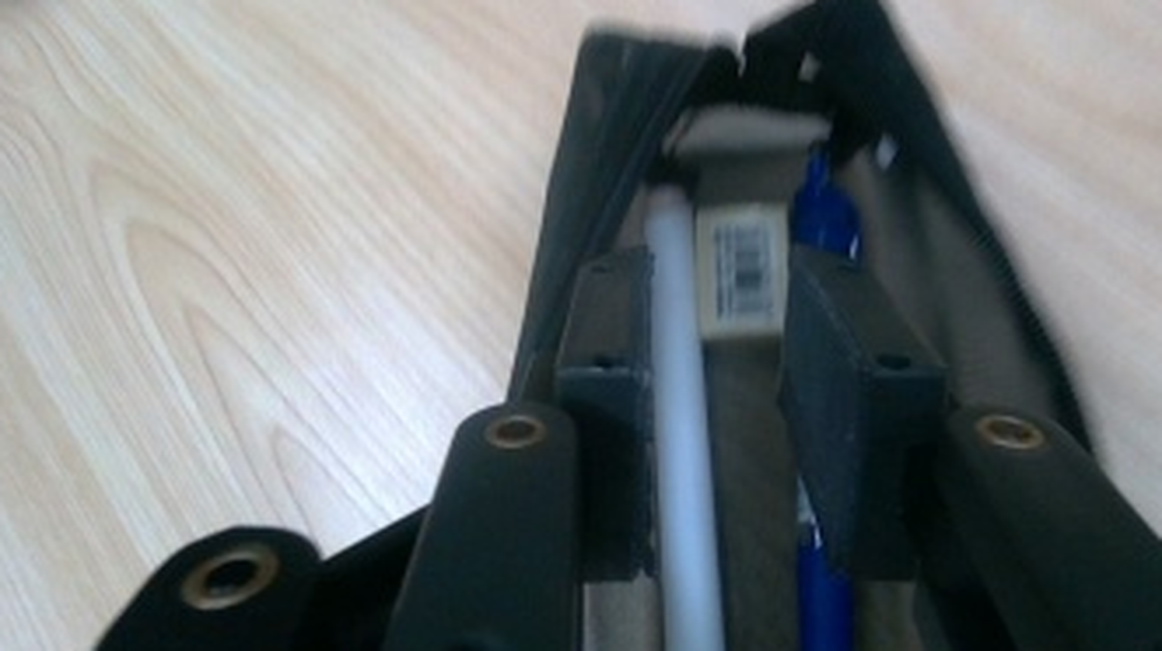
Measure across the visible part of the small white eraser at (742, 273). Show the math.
Real size ~ 3.4 cm
Endpoints: (742, 204), (742, 337)
Apparent size = 337 - 204 = 133 px
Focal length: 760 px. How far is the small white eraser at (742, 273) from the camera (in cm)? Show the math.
Distance = focal length * real size / apparent size = 760 * 3.4 / 133 = 19.4 cm
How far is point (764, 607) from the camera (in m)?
0.171
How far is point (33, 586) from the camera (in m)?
0.203
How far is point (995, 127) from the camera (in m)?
0.199
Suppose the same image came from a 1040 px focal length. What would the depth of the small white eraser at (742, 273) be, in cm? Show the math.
Distance = focal length * real size / apparent size = 1040 * 3.4 / 133 = 26.6 cm
